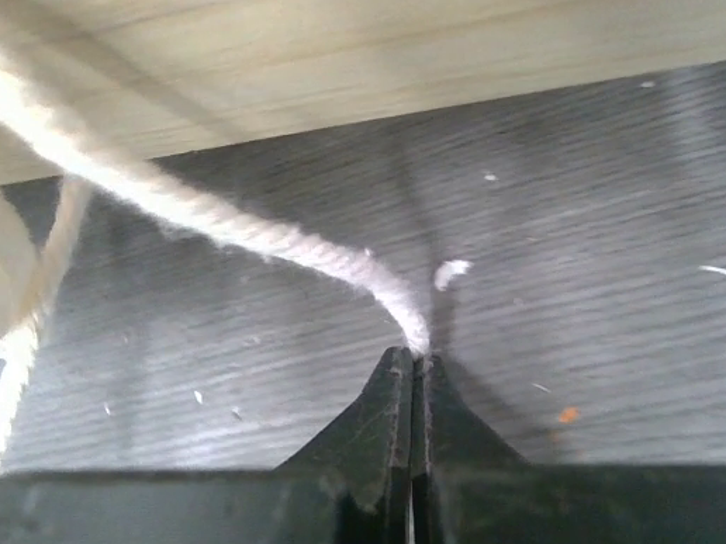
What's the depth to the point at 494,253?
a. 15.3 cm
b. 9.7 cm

a

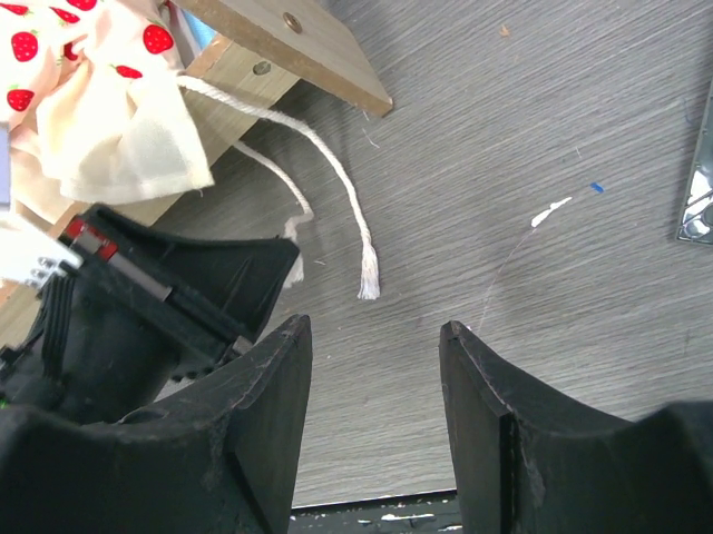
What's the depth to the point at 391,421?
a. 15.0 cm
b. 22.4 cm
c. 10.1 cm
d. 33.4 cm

d

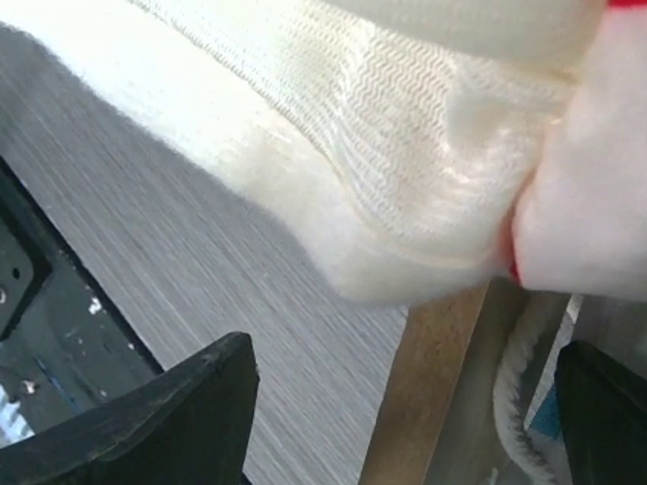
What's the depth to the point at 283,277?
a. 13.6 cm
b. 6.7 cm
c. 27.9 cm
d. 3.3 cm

c

